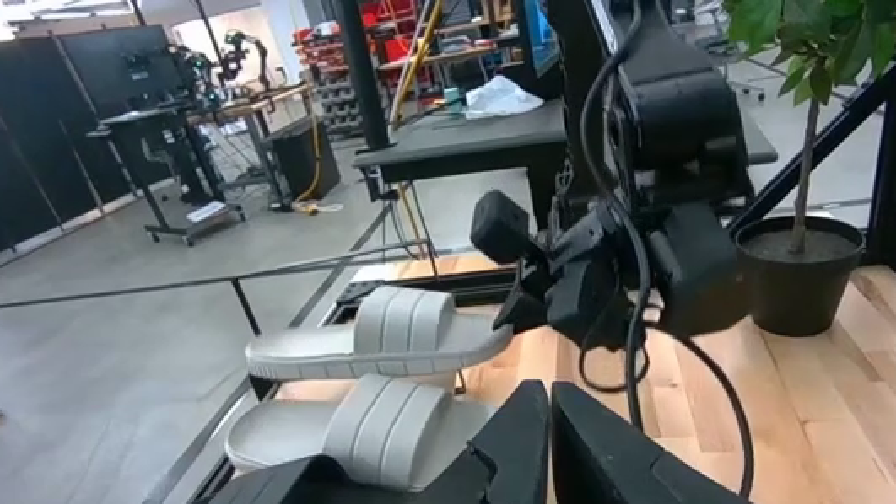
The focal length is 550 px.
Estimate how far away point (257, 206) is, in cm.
459.3
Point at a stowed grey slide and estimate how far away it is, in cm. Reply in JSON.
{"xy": [397, 430], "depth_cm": 41.4}
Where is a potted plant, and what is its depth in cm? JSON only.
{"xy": [827, 34], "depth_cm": 42.5}
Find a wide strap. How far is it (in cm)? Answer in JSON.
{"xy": [404, 314], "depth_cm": 47.9}
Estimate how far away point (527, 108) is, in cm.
119.3
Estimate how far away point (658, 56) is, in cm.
35.0
